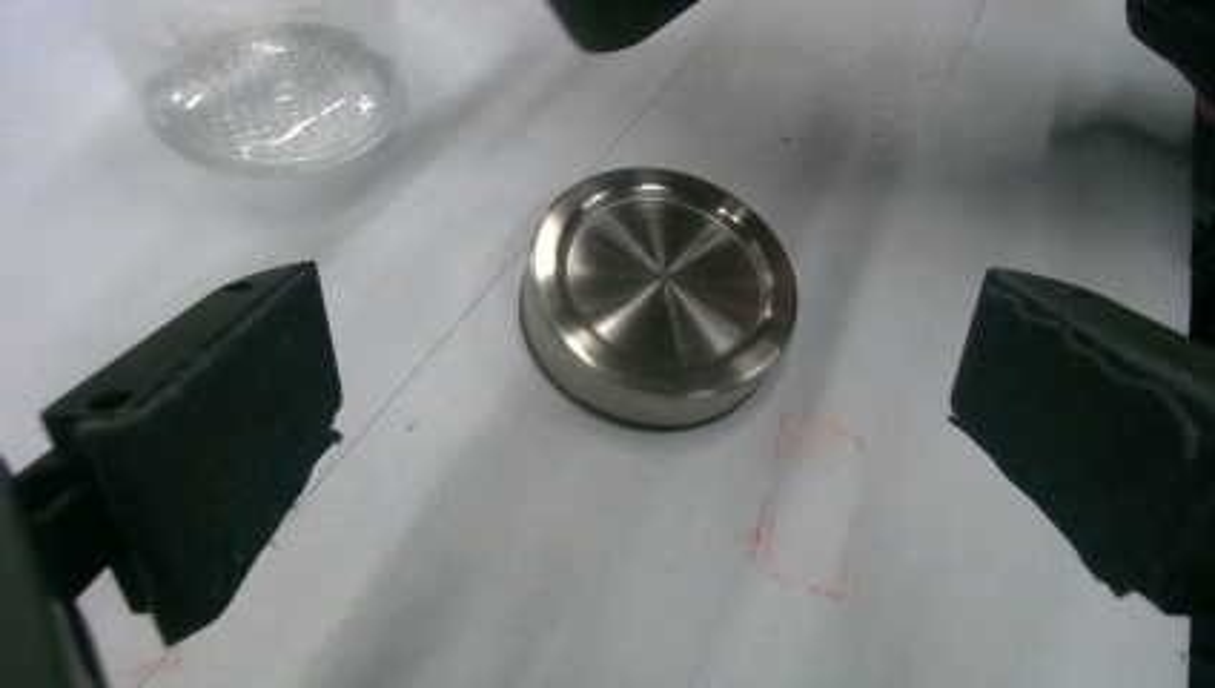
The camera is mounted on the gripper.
[request] How far back from the lens is the tabletop at 431,574?
[reply] 5.2 in.
[request] Give the pixel coordinates of a steel lid.
[reply] 657,296
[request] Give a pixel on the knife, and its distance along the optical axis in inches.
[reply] Not in frame.
